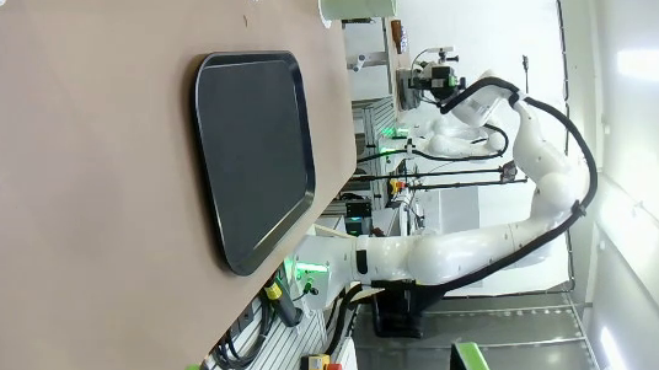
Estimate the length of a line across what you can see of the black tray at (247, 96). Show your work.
True span ≈ 26.3 cm
Opposite edges: (241, 53), (268, 253)
Apparent span = sqrt((268 - 241)^2 + (253 - 53)^2) = 202 px
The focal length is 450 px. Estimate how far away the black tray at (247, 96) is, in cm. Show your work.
Distance = focal length * true span / apparent span = 450 * 26.3 / 202 = 58.6 cm
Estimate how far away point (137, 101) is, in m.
0.355
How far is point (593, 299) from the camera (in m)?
3.854
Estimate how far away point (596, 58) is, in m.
3.269
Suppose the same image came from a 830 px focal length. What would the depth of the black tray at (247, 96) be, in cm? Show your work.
Distance = focal length * true span / apparent span = 830 * 26.3 / 202 = 108.1 cm
